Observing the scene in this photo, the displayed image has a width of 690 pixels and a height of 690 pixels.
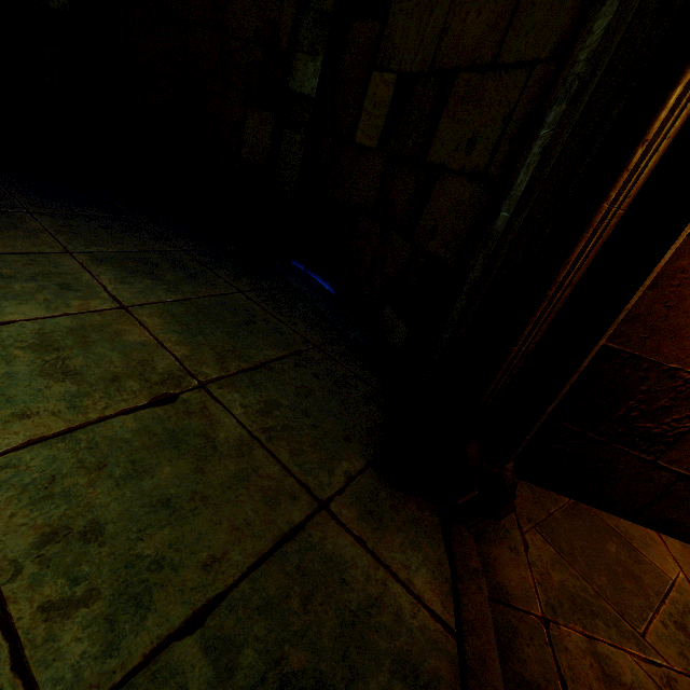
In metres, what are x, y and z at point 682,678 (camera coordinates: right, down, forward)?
(1.62, 1.60, 1.65)

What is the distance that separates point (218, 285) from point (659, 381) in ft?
11.9

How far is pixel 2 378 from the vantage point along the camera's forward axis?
1871 mm

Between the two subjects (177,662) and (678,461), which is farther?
(678,461)

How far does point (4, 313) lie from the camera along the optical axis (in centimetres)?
231

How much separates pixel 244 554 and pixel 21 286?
8.77 ft

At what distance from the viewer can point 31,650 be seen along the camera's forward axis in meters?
1.07

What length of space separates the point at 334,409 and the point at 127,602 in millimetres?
1496

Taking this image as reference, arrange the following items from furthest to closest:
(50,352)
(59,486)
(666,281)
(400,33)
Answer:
(400,33) → (50,352) → (666,281) → (59,486)

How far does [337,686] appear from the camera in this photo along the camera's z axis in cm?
121

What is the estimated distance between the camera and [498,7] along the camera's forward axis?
7.55 ft

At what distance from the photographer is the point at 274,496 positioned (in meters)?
1.76

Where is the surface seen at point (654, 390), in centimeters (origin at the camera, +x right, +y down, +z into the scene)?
(183, 27, 204)

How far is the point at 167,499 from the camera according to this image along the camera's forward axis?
1.58 m

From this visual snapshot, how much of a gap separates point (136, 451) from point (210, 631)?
0.91 meters

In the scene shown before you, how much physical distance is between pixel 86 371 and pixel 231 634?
168 cm

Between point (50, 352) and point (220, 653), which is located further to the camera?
point (50, 352)

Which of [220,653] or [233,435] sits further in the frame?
[233,435]

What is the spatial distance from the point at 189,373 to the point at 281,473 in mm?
988

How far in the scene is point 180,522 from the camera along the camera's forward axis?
1.52 m

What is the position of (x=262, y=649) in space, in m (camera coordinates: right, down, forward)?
(-0.30, 1.09, 1.24)

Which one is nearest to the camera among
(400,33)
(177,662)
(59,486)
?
(177,662)

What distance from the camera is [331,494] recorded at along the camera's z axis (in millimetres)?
1865
